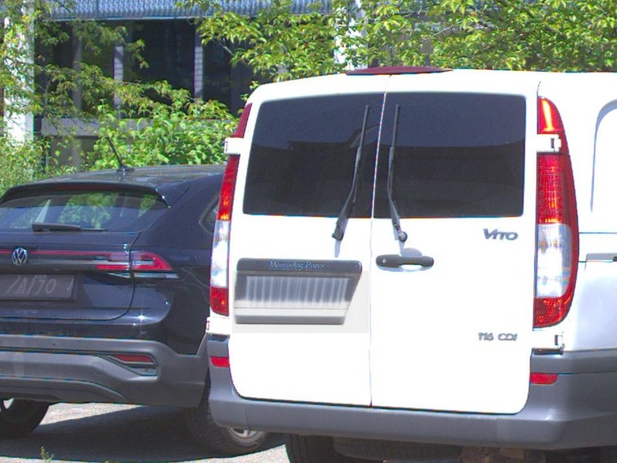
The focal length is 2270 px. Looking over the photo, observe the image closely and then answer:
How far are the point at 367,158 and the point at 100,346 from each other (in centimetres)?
250

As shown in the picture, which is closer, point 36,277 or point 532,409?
point 532,409

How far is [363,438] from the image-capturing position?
9226 millimetres

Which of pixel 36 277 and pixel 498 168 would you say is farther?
pixel 36 277

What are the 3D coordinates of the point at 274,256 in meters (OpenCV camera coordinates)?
(-0.14, 0.11, 9.64)

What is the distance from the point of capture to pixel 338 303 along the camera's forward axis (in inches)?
371

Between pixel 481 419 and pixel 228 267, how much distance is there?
1374 mm

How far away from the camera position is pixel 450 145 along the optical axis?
30.0 ft

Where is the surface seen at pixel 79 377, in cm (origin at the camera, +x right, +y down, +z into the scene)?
(-114, 72, 1135)

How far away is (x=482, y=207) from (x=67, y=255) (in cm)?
319

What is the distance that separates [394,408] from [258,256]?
949mm

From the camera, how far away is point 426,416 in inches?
360

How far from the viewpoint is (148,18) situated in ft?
107

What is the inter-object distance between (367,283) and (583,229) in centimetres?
103

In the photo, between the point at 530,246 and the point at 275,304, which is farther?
the point at 275,304

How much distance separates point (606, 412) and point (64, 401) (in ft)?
11.6

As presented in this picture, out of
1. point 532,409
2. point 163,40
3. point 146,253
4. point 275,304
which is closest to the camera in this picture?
point 532,409

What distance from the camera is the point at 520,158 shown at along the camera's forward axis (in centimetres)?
894

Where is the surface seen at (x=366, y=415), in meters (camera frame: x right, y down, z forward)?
(0.24, 0.76, 9.35)

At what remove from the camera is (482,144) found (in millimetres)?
9056

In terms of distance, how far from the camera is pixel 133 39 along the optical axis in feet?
91.2

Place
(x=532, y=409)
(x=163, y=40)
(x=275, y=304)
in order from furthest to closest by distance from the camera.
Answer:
(x=163, y=40) > (x=275, y=304) > (x=532, y=409)

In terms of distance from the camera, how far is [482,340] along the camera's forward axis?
355 inches
